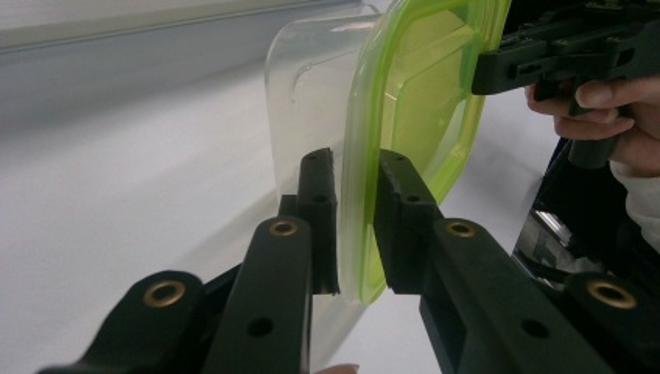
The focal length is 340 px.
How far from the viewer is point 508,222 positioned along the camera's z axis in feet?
0.98

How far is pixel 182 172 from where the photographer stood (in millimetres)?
175

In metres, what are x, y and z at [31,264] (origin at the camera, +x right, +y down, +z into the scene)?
(-0.113, 0.029, 0.127)

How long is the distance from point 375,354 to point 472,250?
0.13 m

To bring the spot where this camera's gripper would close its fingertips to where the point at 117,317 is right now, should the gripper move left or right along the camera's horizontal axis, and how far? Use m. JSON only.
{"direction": "left", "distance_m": 0.039}

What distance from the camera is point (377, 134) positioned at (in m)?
0.10

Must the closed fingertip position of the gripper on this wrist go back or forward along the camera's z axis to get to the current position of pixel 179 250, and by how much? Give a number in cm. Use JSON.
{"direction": "forward", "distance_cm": 4.8}

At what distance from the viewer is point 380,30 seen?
0.323ft

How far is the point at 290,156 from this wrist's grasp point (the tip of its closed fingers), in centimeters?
8.2

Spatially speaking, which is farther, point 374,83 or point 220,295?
point 374,83

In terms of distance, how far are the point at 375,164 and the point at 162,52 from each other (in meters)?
0.17

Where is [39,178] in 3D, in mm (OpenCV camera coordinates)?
(-123, -4, 142)

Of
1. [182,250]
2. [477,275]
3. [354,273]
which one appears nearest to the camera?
[477,275]

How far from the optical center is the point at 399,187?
3.51 inches

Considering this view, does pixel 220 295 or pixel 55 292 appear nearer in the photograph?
pixel 220 295

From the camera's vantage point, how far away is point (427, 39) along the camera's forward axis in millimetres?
162

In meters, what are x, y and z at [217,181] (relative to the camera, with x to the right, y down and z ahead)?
(-0.061, -0.003, 0.182)

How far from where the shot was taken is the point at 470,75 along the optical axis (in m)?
0.19

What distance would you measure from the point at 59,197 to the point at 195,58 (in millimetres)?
118

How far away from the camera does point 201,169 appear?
0.18m

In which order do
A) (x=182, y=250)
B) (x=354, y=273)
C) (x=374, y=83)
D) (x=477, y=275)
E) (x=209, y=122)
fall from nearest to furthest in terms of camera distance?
(x=477, y=275), (x=374, y=83), (x=354, y=273), (x=182, y=250), (x=209, y=122)

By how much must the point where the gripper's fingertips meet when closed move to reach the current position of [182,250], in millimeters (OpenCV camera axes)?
(-73, 34, 48)

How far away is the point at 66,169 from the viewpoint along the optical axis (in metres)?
0.15

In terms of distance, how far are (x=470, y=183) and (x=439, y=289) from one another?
0.819 ft

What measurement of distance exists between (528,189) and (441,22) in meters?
0.25

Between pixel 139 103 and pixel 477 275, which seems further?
pixel 139 103
